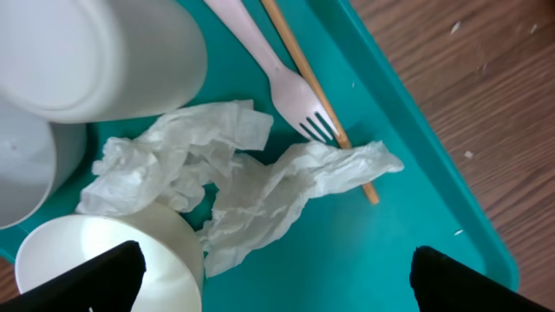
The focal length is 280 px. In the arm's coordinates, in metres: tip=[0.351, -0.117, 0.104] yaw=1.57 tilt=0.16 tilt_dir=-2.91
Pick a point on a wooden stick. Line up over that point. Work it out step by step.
Wooden stick: at (286, 37)
Spot straight below the gripper: (282, 168)
Offset right in the picture ≈ 0.001 m
Offset up in the picture ≈ 0.079 m
Picture right, in the arm's axes = (cos(yaw), sin(yaw)) = (cos(1.57), sin(1.57)) = (0.001, 1.000)
Picture up, in the arm's axes = (-sin(yaw), cos(yaw)) = (-1.000, 0.001)
Move = offset right × picture right + offset up × picture up = 0.001 × (0.001, 1.000) + 0.079 × (-1.000, 0.001) = (-0.079, 0.001) m
Goal = tip + move = (0.351, -0.117) + (-0.079, 0.001) = (0.272, -0.116) m
Distance to move = √((-0.079)² + 0.001²) = 0.079 m
Lined up before moving (within 0.02 m)? 0.079 ≥ 0.02, so no
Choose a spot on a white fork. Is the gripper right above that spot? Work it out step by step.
White fork: at (297, 104)
Spot straight below the gripper: (282, 168)
Offset right in the picture ≈ 0.009 m
Offset up in the picture ≈ 0.040 m
Picture right, in the arm's axes = (cos(yaw), sin(yaw)) = (cos(1.57), sin(1.57)) = (0.001, 1.000)
Picture up, in the arm's axes = (-sin(yaw), cos(yaw)) = (-1.000, 0.001)
Move = offset right × picture right + offset up × picture up = 0.009 × (0.001, 1.000) + 0.040 × (-1.000, 0.001) = (-0.040, 0.009) m
Goal = tip + move = (0.351, -0.117) + (-0.040, 0.009) = (0.311, -0.108) m
Distance to move = √((-0.040)² + 0.009²) = 0.041 m
Lined up (within 0.02 m)? 0.041 ≥ 0.02, so no
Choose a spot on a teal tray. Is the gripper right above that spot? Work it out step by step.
Teal tray: at (334, 268)
Spot straight below the gripper: (282, 168)
Offset right in the picture ≈ 0.043 m
Offset up in the picture ≈ -0.092 m
Picture right, in the arm's axes = (cos(yaw), sin(yaw)) = (cos(1.57), sin(1.57)) = (0.001, 1.000)
Picture up, in the arm's axes = (-sin(yaw), cos(yaw)) = (-1.000, 0.001)
Move = offset right × picture right + offset up × picture up = 0.043 × (0.001, 1.000) + (-0.092) × (-1.000, 0.001) = (0.092, 0.043) m
Goal = tip + move = (0.351, -0.117) + (0.092, 0.043) = (0.443, -0.074) m
Distance to move = √(0.092² + 0.043²) = 0.102 m
Lined up (within 0.02 m)? 0.102 ≥ 0.02, so no
